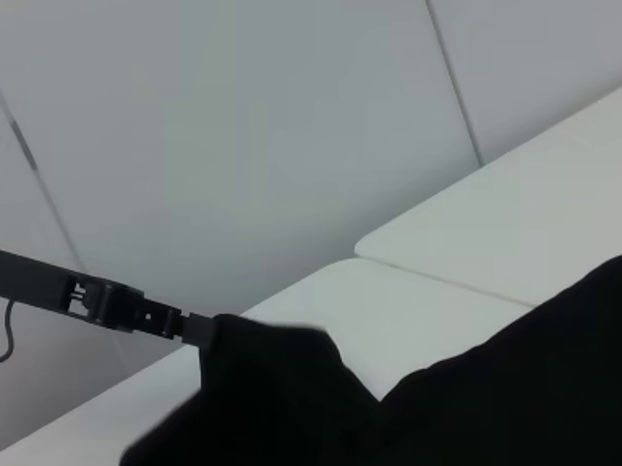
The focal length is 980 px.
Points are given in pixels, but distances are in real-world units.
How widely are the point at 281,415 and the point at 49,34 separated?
1.304 ft

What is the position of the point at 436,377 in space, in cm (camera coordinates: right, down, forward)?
(7.9, 9.2, 64.0)

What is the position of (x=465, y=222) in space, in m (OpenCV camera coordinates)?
(0.133, -0.010, 0.862)

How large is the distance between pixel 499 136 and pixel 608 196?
230 mm

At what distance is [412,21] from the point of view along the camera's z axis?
0.948 m

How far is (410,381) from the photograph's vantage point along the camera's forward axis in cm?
64.7

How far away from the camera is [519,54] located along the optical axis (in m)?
1.004

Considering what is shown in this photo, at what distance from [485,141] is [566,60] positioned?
12.1cm

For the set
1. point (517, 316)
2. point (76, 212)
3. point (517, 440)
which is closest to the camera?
point (517, 440)

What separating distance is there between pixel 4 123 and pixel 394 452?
17.70 inches

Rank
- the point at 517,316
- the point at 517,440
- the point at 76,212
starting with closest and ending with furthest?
the point at 517,440
the point at 517,316
the point at 76,212

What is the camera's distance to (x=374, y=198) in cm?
97.7

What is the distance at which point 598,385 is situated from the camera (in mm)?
568

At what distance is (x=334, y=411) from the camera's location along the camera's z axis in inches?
24.72

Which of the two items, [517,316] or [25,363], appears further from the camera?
[25,363]

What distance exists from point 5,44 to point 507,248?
444mm

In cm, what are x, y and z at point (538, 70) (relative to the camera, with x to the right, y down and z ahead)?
(23.2, -16.7, 101.8)

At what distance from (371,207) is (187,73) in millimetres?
234

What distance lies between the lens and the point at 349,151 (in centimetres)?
95.5

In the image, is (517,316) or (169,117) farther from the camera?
(169,117)

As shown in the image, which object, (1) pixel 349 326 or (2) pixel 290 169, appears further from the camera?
(2) pixel 290 169

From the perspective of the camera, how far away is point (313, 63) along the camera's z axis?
919 millimetres

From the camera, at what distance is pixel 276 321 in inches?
32.26
